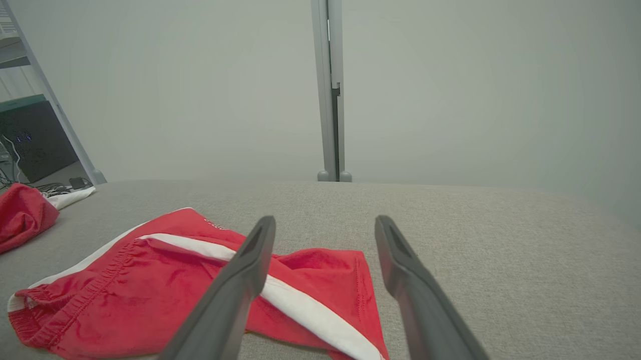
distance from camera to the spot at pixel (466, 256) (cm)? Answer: approximately 27.7 cm
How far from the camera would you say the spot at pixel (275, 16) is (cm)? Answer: approximately 60.8 cm
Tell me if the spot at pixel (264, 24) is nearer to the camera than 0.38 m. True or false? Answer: false
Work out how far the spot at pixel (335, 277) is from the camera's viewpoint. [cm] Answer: approximately 23.3 cm
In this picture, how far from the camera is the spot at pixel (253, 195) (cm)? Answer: approximately 44.1 cm
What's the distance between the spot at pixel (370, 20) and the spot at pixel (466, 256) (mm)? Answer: approximately 573 mm
